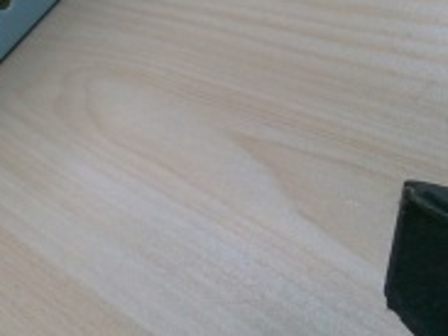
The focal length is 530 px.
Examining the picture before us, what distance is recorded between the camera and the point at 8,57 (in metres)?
0.236

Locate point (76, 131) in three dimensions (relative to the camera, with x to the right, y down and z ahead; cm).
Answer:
(-5.7, -1.4, 20.2)

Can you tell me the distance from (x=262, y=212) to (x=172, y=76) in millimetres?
70

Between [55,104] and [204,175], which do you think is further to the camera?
[55,104]

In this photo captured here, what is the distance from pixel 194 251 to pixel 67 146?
6.9 cm

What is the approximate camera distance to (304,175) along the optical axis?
17.5 cm

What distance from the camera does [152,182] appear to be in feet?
0.600

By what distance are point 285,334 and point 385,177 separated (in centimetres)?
5.6

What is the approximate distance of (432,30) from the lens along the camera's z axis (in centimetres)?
19.8

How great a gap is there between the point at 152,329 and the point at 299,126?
0.082 metres

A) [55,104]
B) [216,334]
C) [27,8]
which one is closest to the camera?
[216,334]

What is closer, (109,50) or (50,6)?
(109,50)

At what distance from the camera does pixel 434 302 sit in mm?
93

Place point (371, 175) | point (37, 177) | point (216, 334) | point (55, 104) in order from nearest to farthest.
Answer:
point (216, 334), point (371, 175), point (37, 177), point (55, 104)

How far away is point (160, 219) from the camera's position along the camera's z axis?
17.4cm

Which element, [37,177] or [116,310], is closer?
[116,310]

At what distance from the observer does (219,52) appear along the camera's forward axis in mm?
211

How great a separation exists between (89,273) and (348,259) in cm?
7.8

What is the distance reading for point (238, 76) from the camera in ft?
0.663

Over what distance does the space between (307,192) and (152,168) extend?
52 mm

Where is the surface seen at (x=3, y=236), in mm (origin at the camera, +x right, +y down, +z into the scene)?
(-79, 25, 181)

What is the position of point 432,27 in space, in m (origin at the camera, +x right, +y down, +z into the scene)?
(0.069, -0.047, 0.198)

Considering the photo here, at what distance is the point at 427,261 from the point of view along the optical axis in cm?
9.3
